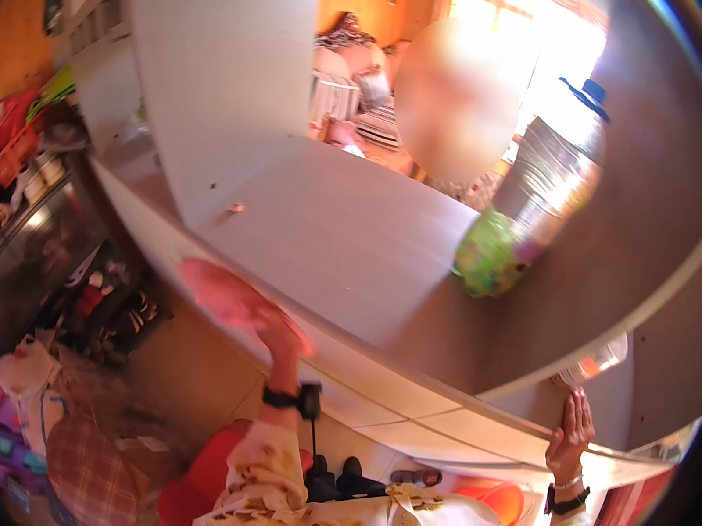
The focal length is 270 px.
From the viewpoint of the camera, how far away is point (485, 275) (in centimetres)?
32.5

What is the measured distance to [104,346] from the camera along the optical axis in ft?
3.007

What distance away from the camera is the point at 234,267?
0.362 metres

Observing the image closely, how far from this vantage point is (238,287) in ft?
1.217

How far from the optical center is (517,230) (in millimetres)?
255

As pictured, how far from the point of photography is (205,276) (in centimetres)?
37.1

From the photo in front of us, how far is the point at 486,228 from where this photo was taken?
300 millimetres

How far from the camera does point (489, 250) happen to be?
302mm

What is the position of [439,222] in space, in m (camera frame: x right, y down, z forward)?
(0.164, -0.074, 0.476)

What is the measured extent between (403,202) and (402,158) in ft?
5.088

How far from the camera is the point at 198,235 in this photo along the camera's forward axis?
1.196 ft

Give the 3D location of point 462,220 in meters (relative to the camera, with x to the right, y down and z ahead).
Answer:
(0.220, -0.080, 0.494)

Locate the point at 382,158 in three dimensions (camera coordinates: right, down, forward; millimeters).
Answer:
(231, -726, 1787)
